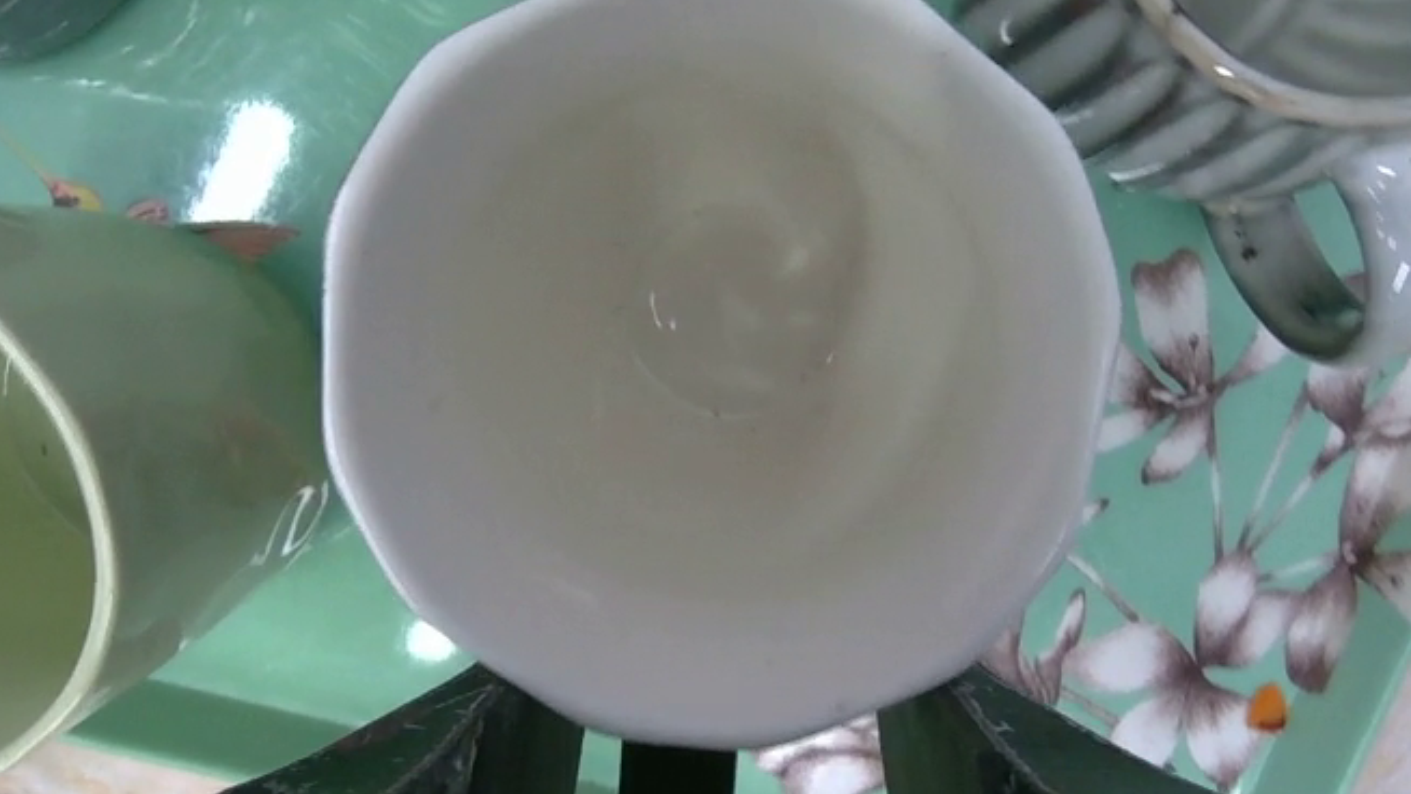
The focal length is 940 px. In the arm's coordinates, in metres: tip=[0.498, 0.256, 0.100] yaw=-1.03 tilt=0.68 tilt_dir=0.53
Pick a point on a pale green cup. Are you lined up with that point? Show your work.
Pale green cup: pixel (85, 480)
Going straight down, the gripper lands at: (733, 518)
Gap right in the picture ≈ -0.086 m
Gap up in the picture ≈ 0.025 m
Picture right, in the arm's axes = (cos(yaw), sin(yaw)) = (cos(-1.03), sin(-1.03)) = (0.515, -0.857)
Picture up, in the arm's axes = (-sin(yaw), cos(yaw)) = (0.857, 0.515)
Move = gap right · picture right + gap up · picture up = -0.086 · (0.515, -0.857) + 0.025 · (0.857, 0.515) = (-0.023, 0.087) m
Goal = tip + move = (0.498, 0.256) + (-0.023, 0.087) = (0.475, 0.343) m
Distance to move = √((-0.023)² + 0.087²) = 0.090 m
Lined up (within 0.02 m)? 0.090 ≥ 0.02, so no
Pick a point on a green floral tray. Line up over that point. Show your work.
Green floral tray: pixel (1222, 631)
Going straight down, the gripper lands at: (733, 518)
Gap right in the picture ≈ 0.119 m
Gap up in the picture ≈ -0.027 m
Picture right, in the arm's axes = (cos(yaw), sin(yaw)) = (cos(-1.03), sin(-1.03)) = (0.515, -0.857)
Picture up, in the arm's axes = (-sin(yaw), cos(yaw)) = (0.857, 0.515)
Move = gap right · picture right + gap up · picture up = 0.119 · (0.515, -0.857) + (-0.027) · (0.857, 0.515) = (0.038, -0.116) m
Goal = tip + move = (0.498, 0.256) + (0.038, -0.116) = (0.536, 0.140) m
Distance to move = √(0.038² + (-0.116)²) = 0.122 m
Lined up to begin with (within 0.02 m)? 0.122 ≥ 0.02, so no
